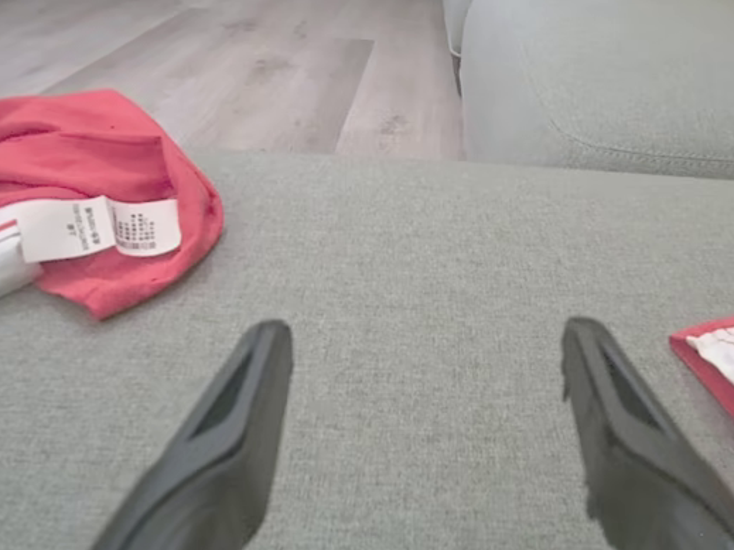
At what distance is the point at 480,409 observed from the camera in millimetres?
226

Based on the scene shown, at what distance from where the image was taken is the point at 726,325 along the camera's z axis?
244mm

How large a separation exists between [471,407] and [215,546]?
15.9 cm

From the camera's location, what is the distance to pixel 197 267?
301 millimetres

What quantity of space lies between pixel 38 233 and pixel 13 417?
85 millimetres

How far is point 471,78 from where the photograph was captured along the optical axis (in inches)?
48.45

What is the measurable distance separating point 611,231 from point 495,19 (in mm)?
946

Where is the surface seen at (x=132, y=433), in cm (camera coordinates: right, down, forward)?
(-7.2, 4.9, 21.9)

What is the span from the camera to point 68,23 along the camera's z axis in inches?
90.85

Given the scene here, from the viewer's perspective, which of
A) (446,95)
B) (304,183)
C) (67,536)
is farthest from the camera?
(446,95)

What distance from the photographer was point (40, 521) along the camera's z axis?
194 mm

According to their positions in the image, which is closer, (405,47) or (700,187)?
(700,187)

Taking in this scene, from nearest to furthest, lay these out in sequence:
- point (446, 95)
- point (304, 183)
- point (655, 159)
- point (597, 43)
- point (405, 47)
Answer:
point (304, 183) → point (655, 159) → point (597, 43) → point (446, 95) → point (405, 47)

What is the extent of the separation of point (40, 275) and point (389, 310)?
0.141 m

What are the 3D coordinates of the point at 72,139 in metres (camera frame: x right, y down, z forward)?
(-0.131, -0.061, 0.321)

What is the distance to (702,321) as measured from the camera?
0.267 m

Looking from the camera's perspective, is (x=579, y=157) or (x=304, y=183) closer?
(x=304, y=183)

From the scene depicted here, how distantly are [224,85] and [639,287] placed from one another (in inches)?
65.39

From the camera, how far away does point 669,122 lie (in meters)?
0.615

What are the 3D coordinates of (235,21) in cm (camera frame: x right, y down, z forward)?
(-44.9, -87.7, 245.0)

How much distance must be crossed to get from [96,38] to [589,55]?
1.818 m

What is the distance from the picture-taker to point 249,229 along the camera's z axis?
13.15 inches

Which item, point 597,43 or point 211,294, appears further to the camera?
point 597,43
